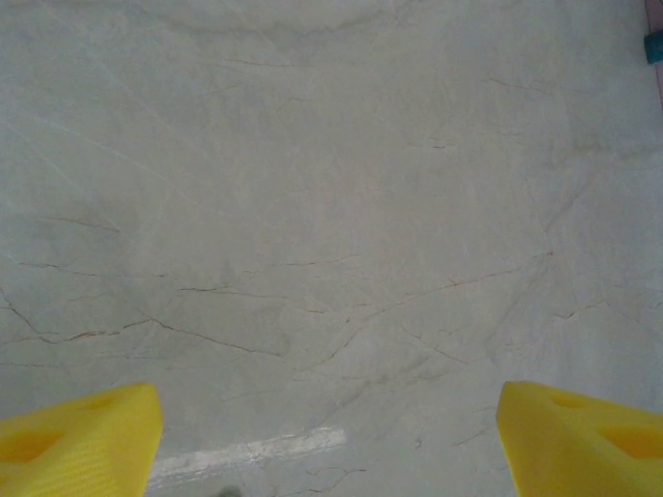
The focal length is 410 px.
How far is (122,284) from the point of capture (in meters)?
0.15

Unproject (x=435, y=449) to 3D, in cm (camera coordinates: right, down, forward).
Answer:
(6.5, 11.8, 23.9)

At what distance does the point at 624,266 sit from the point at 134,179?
37.3 cm

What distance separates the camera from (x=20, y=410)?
14.0cm

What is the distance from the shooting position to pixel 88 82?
0.14 m

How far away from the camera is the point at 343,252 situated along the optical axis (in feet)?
0.66

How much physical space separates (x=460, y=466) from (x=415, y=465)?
38 millimetres

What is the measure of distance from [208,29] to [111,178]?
7.3 cm

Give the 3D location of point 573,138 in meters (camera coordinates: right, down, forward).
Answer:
(0.180, -0.081, 0.293)

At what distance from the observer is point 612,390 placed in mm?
337

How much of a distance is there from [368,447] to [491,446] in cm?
10.2

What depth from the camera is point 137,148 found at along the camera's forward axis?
0.15 m

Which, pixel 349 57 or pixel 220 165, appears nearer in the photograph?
pixel 220 165

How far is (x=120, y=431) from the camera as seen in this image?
0.254 ft

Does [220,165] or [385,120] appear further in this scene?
[385,120]

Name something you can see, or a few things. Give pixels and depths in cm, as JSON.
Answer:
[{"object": "pale scuff", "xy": [249, 452], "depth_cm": 18.2}]

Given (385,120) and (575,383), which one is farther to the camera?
(575,383)

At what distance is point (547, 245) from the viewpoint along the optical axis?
0.928 ft
